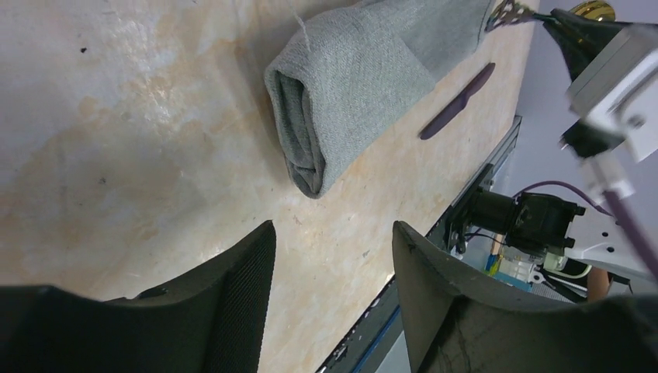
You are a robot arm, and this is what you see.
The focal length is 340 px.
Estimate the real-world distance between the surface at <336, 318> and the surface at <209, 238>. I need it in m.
Approximately 0.178 metres.

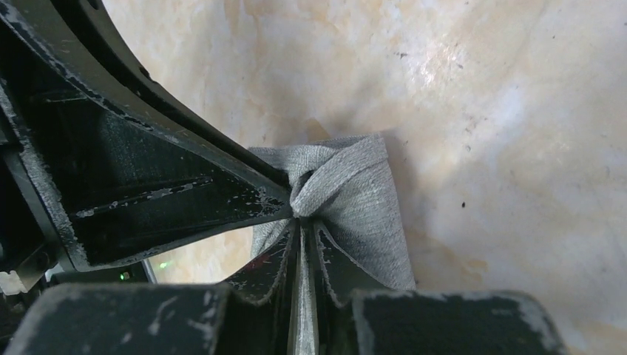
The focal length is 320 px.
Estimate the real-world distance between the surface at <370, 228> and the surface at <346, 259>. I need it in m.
Approximately 0.030 metres.

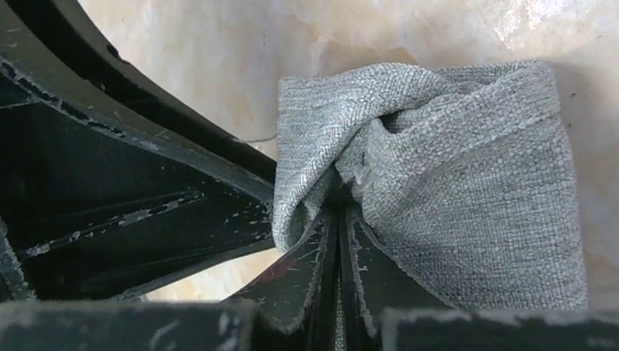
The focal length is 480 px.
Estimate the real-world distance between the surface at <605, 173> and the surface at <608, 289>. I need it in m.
Approximately 0.026 metres.

